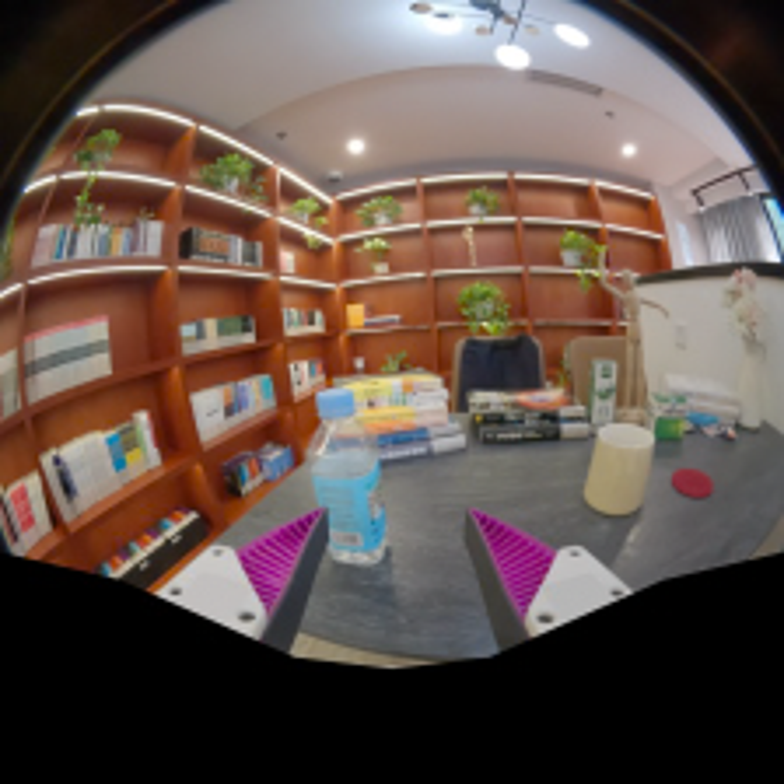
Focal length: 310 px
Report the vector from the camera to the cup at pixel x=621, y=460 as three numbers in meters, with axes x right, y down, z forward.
(0.240, 0.074, 0.249)

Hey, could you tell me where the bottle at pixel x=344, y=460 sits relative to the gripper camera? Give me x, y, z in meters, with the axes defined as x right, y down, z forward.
(-0.039, 0.055, 0.237)

